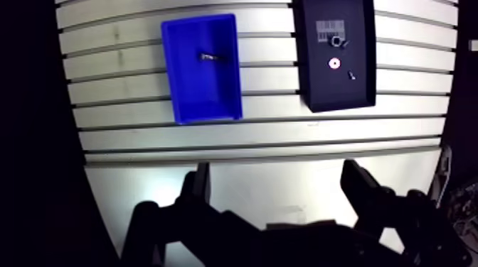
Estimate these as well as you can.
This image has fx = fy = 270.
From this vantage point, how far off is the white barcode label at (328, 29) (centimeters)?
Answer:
40.7
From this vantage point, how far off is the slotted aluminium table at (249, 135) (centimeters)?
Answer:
49.4
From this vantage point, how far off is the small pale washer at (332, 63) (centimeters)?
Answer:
42.9
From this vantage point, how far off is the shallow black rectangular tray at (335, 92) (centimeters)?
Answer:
45.2
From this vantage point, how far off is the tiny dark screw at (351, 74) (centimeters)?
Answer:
43.4
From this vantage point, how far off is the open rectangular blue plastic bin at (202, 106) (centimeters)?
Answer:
45.5
